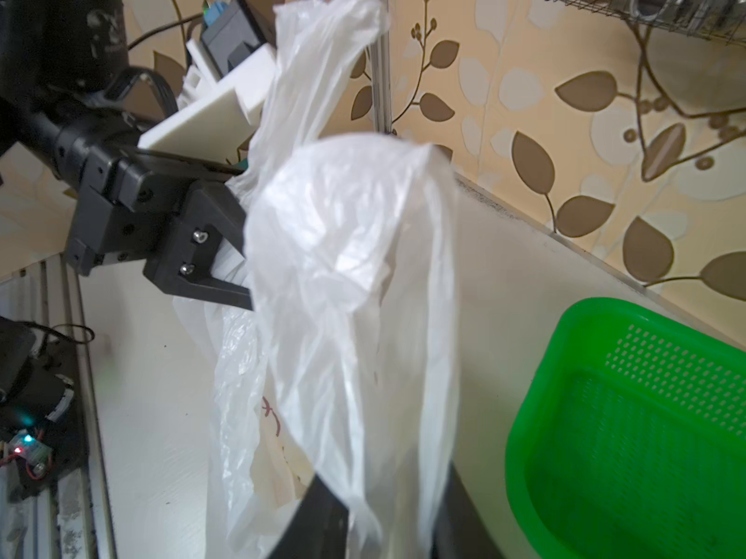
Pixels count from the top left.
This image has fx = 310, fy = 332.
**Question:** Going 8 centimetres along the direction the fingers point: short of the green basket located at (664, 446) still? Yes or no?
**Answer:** yes

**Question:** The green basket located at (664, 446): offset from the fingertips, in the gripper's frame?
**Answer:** right by 31.4 centimetres, down by 22.8 centimetres and forward by 17.3 centimetres

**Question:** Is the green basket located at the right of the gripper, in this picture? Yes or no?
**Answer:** yes

